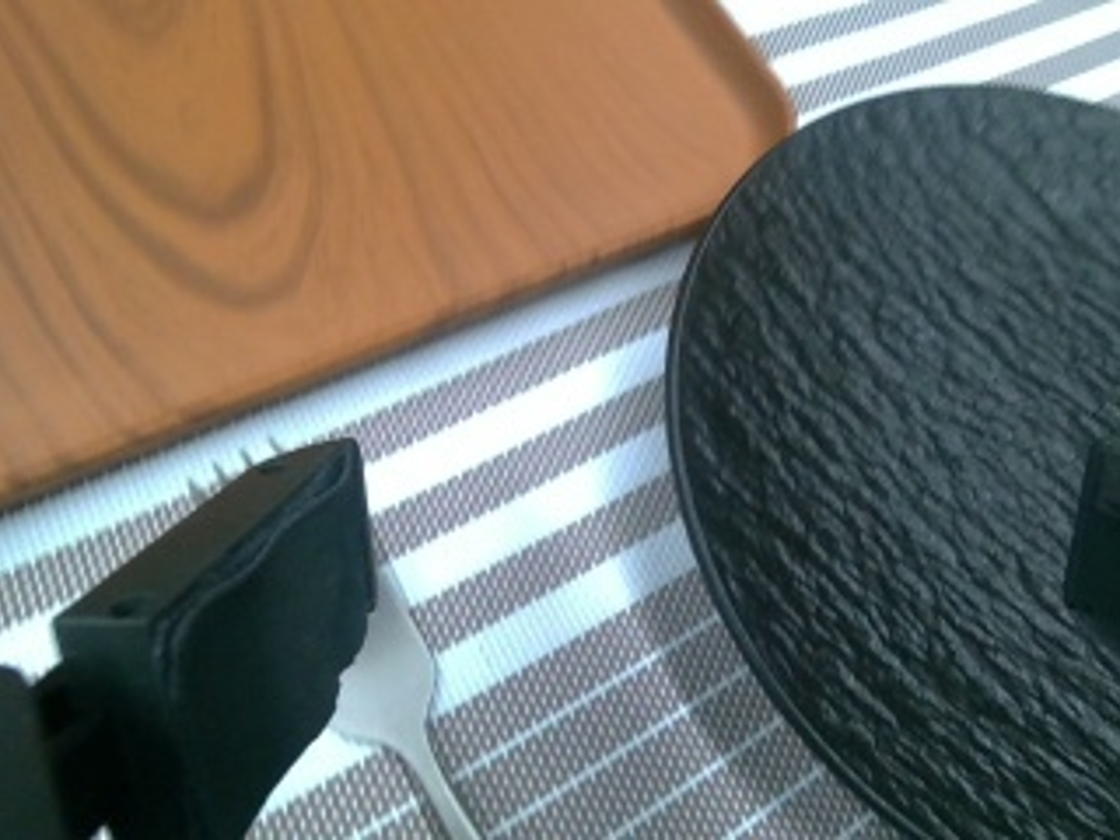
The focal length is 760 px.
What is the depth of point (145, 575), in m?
0.065
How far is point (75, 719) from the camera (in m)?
0.059
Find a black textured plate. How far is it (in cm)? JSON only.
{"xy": [999, 285], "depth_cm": 20.9}
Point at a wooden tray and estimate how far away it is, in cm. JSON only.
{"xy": [239, 187], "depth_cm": 19.2}
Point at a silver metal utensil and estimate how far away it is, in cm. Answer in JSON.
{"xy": [386, 698], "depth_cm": 15.3}
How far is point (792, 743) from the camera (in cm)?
16.3
